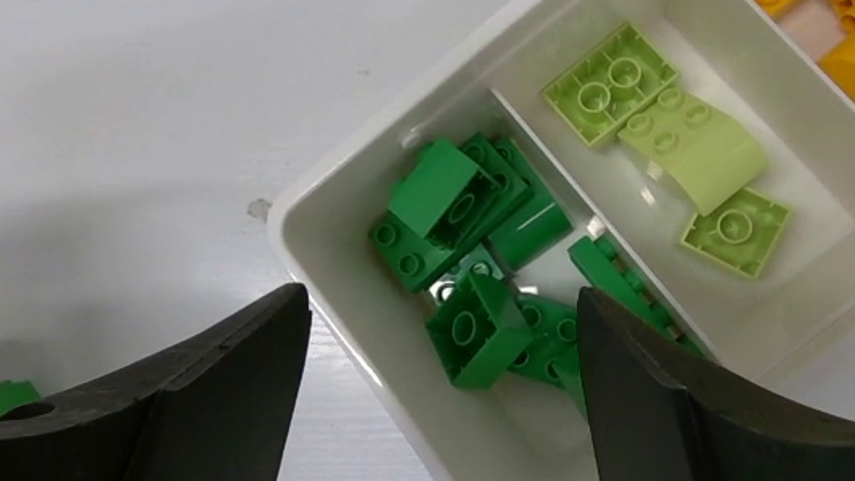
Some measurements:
After turning this image a quarter turn clockwise, is the green-on-lime lego near <622, 73> above or below the dark green lego near <479, 333>?
below
To pan the camera from the green-on-lime lego near <622, 73> toward the dark green lego near <479, 333>, which way should it not turn, left or right?
right
